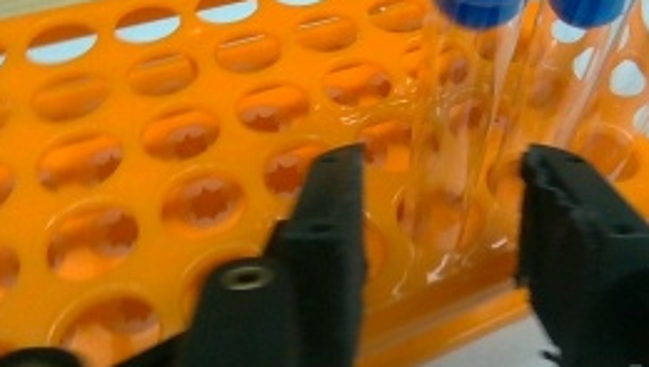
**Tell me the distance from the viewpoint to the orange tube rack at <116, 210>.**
0.124 metres

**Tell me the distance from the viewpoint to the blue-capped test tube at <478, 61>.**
0.077 metres

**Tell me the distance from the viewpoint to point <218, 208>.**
0.124 metres

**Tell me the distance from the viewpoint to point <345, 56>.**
0.148 metres

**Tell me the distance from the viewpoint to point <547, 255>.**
0.081 metres

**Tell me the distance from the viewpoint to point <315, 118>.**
0.135 metres

